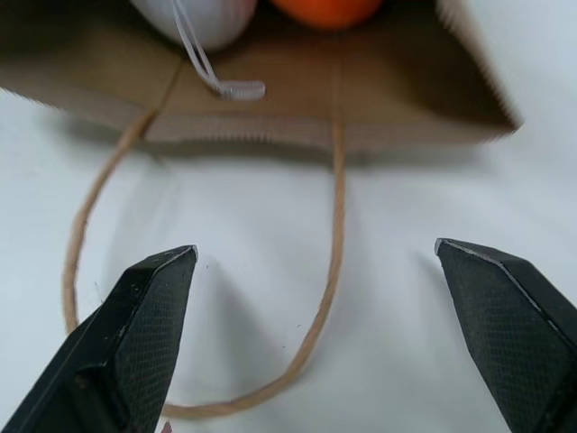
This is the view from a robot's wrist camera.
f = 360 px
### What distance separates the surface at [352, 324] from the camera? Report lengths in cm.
11.2

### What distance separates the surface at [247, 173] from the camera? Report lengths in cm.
14.0

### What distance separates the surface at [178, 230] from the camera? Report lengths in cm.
12.9

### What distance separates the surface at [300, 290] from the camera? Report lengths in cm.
11.8

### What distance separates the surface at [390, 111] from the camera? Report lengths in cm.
13.1

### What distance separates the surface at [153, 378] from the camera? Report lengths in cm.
7.1

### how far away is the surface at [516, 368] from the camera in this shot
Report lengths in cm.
6.9

